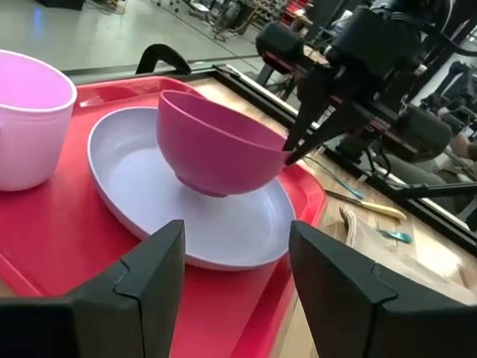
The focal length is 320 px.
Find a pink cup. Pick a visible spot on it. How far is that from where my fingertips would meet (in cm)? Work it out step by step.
Where the fingertips would meet: at (242, 238), depth ≈ 11.0 cm
Pink cup: at (10, 94), depth ≈ 28.0 cm
Ahead = object depth − fingertip depth = 28.0 − 11.0 = 17.0 cm
Right of the fingertips ≈ -18.8 cm
Down from the fingertips ≈ -9.5 cm
Total distance = √(ahead² + right² + down²) = √(17.0² + (-18.8)² + (-9.5)²) = 27.1 cm
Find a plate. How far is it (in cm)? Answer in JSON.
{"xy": [236, 224], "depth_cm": 37.9}
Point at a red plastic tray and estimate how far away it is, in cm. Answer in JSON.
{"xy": [46, 234], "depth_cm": 26.3}
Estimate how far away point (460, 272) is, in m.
0.580
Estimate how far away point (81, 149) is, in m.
0.363
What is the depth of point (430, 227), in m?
0.689
